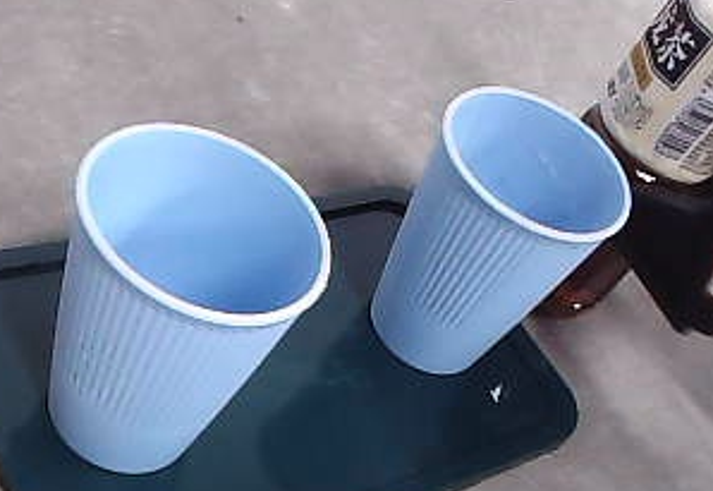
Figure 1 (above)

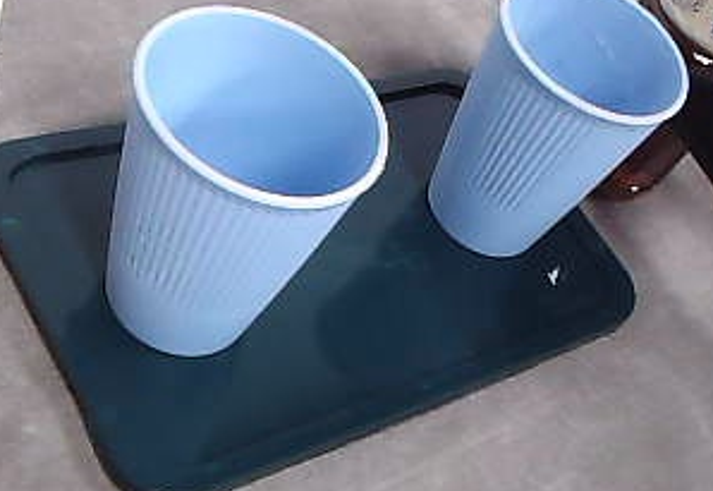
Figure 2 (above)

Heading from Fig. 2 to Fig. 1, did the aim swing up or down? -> Up
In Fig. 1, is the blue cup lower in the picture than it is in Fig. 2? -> Yes
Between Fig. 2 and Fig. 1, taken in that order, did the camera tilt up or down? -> Up
